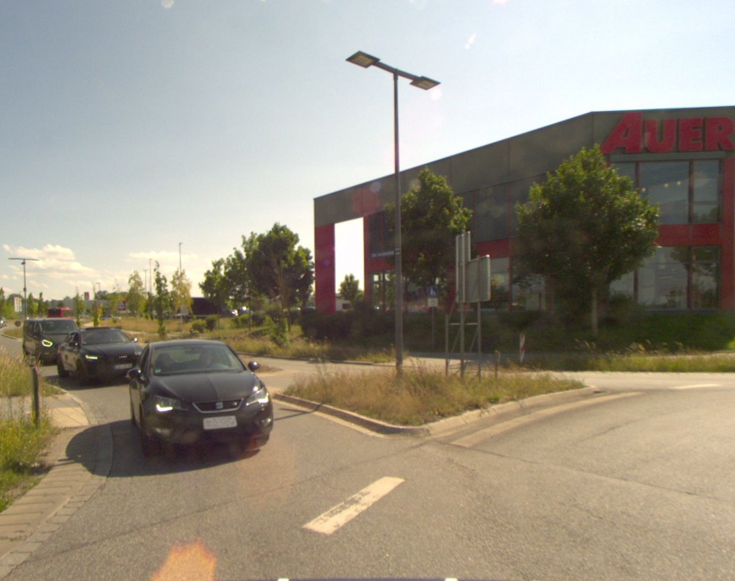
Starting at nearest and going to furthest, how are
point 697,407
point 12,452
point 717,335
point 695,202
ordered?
point 12,452, point 697,407, point 717,335, point 695,202

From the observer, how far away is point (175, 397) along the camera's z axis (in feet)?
18.5

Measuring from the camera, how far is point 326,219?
44.5m

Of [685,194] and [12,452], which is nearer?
[12,452]

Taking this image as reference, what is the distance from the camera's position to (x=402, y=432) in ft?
23.3

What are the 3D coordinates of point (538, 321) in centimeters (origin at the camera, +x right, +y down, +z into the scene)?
(896, 181, 2916)

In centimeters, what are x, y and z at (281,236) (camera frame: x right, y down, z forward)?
(-652, -386, 3546)

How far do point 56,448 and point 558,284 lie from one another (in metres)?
24.9

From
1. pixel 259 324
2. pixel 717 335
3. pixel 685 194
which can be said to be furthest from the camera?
pixel 259 324

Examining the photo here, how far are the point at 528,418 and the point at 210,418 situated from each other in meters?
5.63

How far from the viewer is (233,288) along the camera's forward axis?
39.9 m

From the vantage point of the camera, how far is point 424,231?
26.5 meters

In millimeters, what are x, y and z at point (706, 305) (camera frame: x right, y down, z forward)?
(17836, 1000, 30537)

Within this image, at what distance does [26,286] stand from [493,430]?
152ft

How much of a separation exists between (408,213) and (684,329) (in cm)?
1343

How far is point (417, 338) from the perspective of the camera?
28.6 meters

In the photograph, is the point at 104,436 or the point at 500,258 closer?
the point at 104,436

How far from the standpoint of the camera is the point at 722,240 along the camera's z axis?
2977 cm

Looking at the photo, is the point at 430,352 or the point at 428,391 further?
the point at 430,352

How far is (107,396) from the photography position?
39.1ft

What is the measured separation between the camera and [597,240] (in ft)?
73.6

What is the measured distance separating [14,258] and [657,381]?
154 ft

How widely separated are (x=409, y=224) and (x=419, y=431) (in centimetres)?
2047
